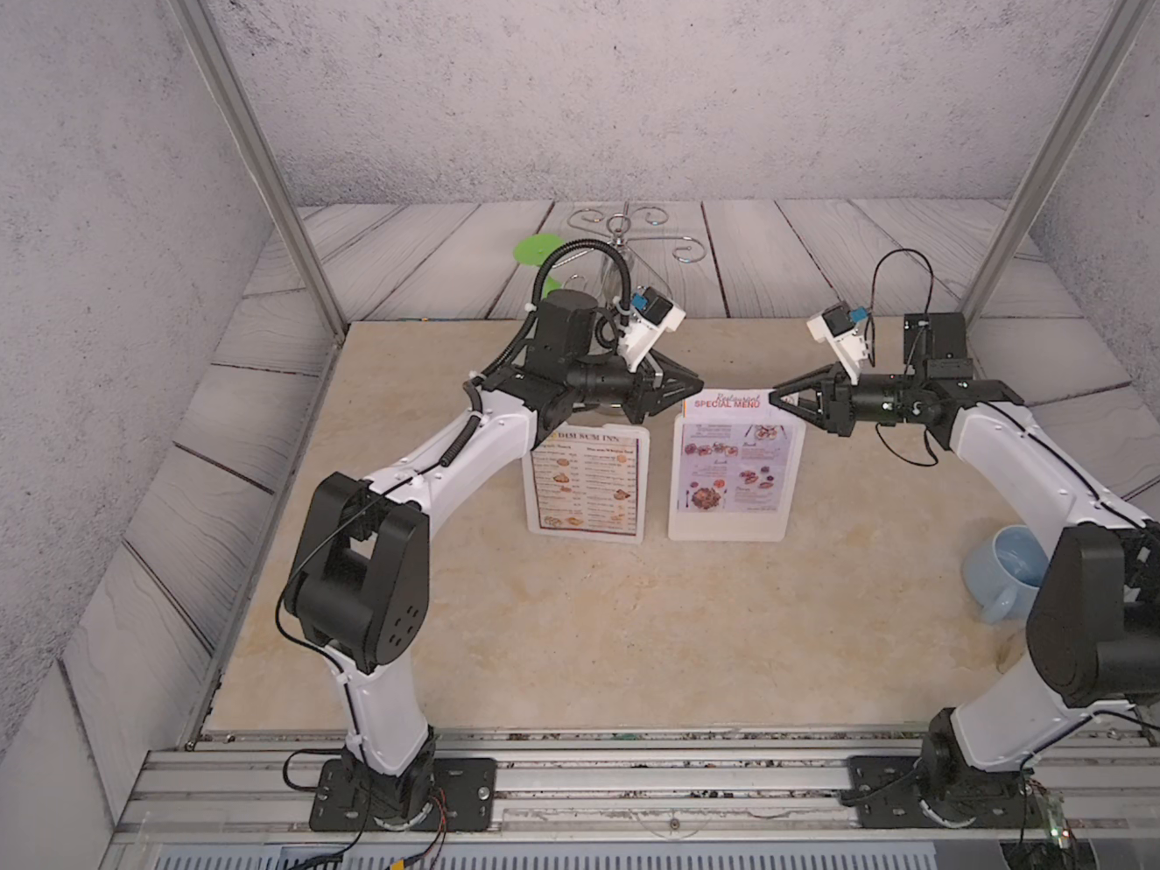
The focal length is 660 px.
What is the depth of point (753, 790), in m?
0.758
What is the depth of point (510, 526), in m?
0.971
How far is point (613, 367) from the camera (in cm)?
75.2
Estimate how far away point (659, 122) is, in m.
0.983
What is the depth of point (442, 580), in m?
0.924
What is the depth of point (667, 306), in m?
0.739
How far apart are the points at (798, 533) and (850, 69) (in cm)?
66.0
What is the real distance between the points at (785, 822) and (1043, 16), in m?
1.046
